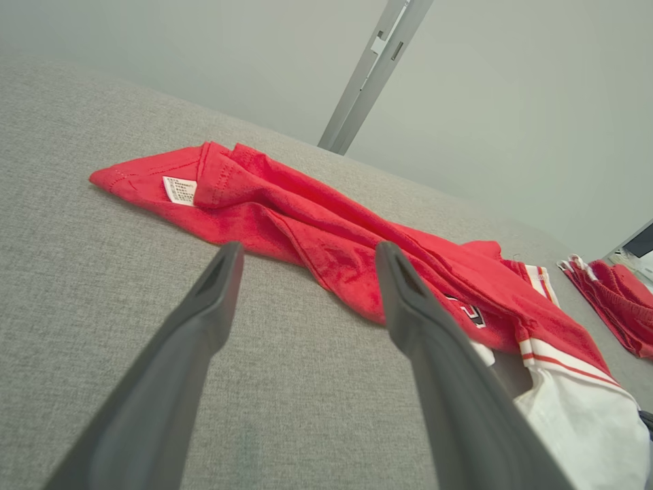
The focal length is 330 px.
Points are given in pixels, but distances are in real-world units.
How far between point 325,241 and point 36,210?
0.178 m

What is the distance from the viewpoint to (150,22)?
0.533m

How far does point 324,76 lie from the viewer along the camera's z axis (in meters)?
0.659

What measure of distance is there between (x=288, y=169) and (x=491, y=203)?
83.6cm

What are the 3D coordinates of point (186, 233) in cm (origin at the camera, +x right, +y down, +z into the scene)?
(-9.3, -0.7, 21.4)

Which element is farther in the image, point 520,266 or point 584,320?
point 584,320

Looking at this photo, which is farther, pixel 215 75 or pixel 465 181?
pixel 465 181

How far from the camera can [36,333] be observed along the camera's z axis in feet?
0.450

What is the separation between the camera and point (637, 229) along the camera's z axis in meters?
1.081

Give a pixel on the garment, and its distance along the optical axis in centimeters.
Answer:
(335, 232), 24.0 centimeters

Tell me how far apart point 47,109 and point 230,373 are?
0.842 ft

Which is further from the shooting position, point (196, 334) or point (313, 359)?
point (313, 359)

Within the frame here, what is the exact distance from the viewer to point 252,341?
0.612 feet

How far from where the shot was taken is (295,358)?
0.192 meters

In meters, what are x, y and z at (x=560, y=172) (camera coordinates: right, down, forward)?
(0.612, -0.191, 0.911)

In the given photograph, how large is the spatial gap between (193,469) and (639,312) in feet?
1.688

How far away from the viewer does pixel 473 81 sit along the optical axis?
723mm

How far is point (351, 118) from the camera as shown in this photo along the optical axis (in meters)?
0.735
